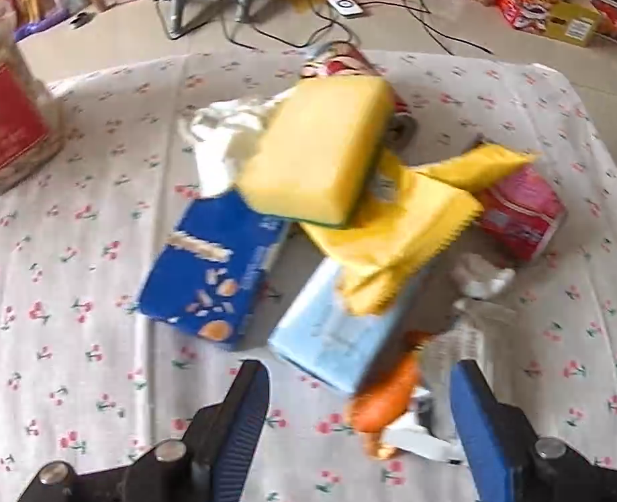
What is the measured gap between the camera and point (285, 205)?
210 millimetres

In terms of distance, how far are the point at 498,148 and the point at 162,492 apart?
0.629 ft

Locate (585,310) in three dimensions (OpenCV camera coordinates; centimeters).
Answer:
(18.9, 4.0, 23.5)

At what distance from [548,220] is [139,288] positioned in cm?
24.9

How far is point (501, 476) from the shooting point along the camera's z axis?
6.6 centimetres

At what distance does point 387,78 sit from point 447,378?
0.823 ft

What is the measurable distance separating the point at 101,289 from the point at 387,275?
174 mm

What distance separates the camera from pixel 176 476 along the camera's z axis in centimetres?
7.1

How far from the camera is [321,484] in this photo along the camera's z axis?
7.56 inches

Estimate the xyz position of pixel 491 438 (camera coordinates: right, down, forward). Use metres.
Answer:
(0.039, 0.041, 0.076)

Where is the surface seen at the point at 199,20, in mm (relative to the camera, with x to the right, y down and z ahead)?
(-286, -570, 890)

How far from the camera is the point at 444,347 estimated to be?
7.62 inches

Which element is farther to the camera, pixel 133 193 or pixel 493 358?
pixel 133 193

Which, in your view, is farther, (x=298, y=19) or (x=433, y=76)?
(x=298, y=19)

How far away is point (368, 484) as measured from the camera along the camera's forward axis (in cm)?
19.1

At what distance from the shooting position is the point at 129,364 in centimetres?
21.4

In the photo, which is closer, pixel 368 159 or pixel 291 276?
pixel 368 159

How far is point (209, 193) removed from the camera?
0.22m

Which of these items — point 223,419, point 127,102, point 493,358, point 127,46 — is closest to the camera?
point 223,419

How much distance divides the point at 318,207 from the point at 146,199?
13.2 centimetres

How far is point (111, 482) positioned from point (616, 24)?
1581 mm

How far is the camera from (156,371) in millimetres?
214

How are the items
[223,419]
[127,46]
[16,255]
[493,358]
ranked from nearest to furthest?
[223,419] < [493,358] < [16,255] < [127,46]
